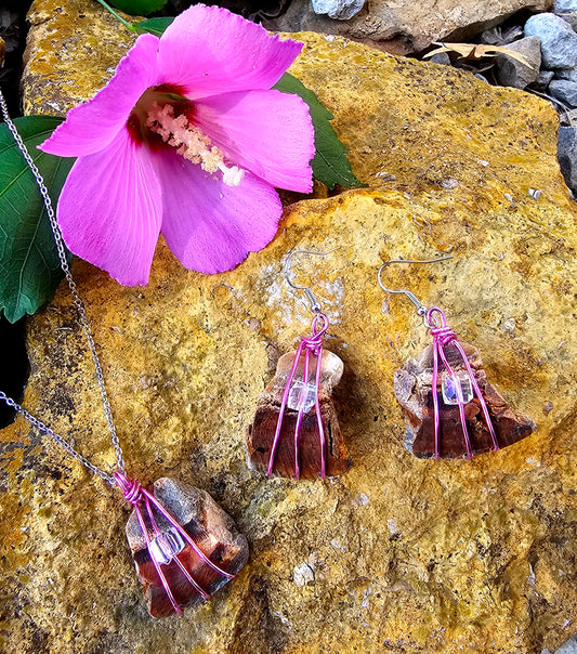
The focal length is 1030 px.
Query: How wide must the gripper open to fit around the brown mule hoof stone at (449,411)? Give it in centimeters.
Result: About 3.7 cm.
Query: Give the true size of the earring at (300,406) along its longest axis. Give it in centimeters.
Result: About 6.0 cm.
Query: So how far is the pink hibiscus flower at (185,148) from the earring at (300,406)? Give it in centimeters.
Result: About 7.7 cm.
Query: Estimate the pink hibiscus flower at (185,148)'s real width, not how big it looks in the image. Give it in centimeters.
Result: About 7.8 cm.
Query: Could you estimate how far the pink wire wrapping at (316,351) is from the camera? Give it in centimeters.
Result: About 28.1 cm.
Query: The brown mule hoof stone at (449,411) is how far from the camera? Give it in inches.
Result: About 10.6 in.
